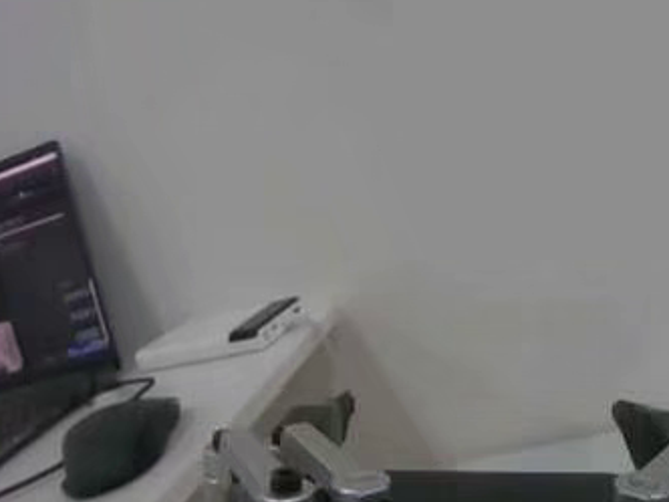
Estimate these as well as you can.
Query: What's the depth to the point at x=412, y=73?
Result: 60.3 centimetres.
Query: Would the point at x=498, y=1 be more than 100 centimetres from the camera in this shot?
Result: Nope.
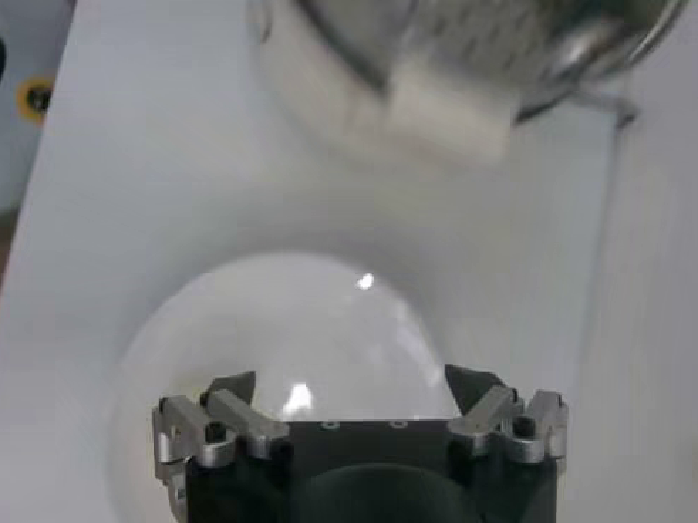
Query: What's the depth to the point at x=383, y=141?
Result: 33.4 centimetres.
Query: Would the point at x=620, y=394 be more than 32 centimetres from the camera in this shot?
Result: Yep.
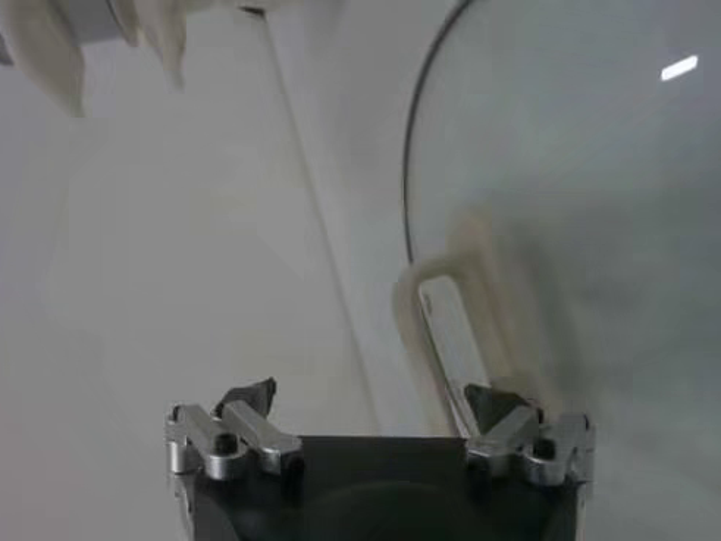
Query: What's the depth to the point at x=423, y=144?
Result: 29.7 centimetres.
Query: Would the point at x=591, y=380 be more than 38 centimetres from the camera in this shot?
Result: Nope.
